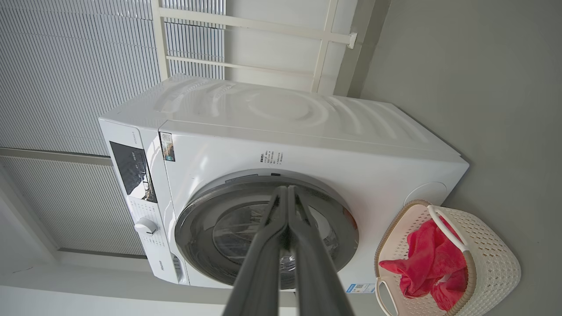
Comparing the basket @ x=491, y=259 and the spot at pixel x=402, y=36, the smaller distance from the camera belongs to the basket @ x=491, y=259.
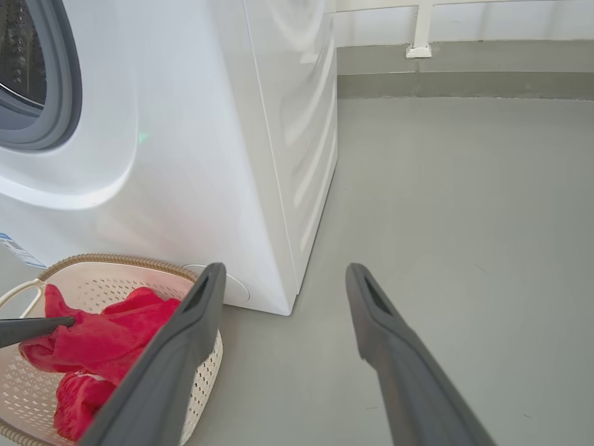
Comparing the spot at pixel x=292, y=409 and the low wall ledge @ x=498, y=74, the smaller distance from the camera belongs to the spot at pixel x=292, y=409.
